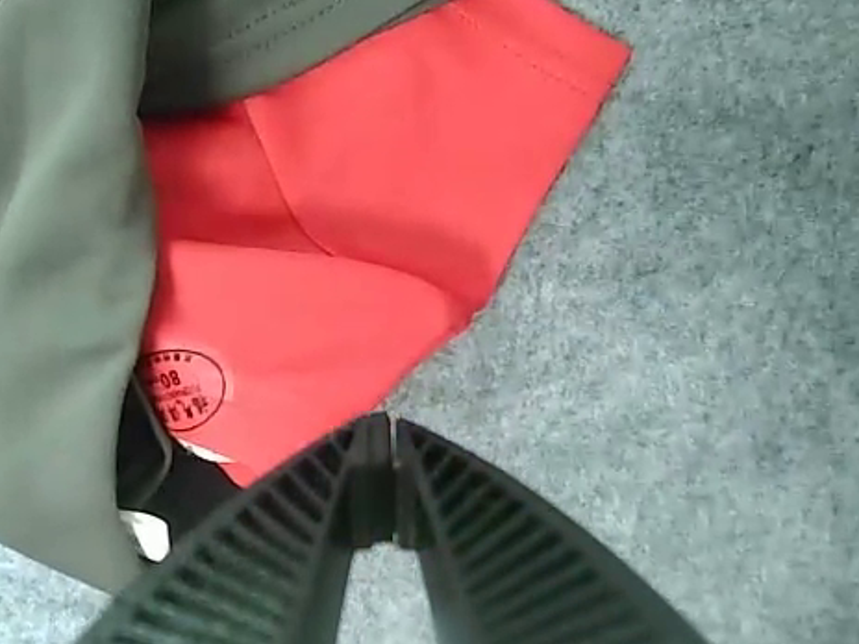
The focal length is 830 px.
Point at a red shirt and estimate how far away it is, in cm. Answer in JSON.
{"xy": [371, 202], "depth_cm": 23.6}
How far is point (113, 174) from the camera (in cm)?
19.3
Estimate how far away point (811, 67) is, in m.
0.236
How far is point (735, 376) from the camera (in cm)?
24.6
